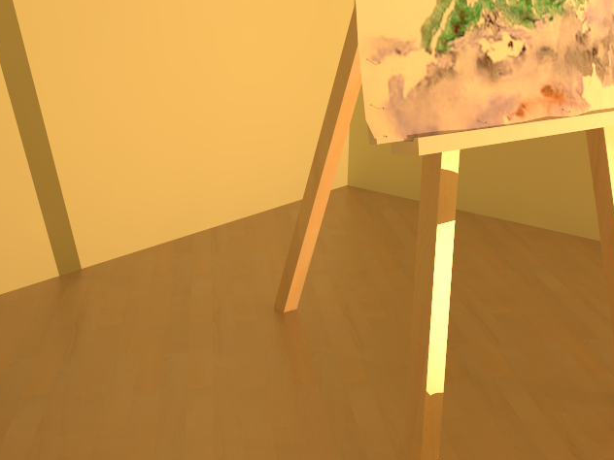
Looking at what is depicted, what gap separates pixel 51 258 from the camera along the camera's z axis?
2.81 meters

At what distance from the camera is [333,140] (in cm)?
227

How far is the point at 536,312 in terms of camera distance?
2.63 meters

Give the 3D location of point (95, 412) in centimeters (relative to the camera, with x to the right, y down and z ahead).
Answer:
(-49, 42, 202)

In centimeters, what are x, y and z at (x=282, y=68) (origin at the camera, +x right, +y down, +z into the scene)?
(-10, -66, 350)

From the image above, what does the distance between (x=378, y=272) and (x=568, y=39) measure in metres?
1.38

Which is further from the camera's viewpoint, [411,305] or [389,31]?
[411,305]

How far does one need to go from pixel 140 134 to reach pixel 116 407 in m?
1.21

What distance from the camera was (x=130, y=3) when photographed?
9.32 feet

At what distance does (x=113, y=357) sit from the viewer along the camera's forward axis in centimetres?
229

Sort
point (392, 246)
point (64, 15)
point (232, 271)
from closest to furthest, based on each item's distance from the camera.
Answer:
point (64, 15) < point (232, 271) < point (392, 246)

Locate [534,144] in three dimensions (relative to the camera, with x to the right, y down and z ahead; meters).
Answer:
(0.91, -0.34, 3.40)

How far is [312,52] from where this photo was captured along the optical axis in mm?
3633

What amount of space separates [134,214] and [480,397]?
1.47 m

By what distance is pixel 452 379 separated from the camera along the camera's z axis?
220 centimetres

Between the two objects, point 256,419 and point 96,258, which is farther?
point 96,258

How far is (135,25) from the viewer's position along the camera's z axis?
288cm

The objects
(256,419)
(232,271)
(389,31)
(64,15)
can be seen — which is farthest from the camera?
(232,271)

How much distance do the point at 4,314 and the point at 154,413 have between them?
763mm

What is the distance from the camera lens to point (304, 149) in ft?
12.2

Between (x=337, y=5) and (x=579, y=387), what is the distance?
2.13 metres

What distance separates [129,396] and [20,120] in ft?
3.26

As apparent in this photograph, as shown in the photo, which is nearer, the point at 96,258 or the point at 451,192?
the point at 451,192
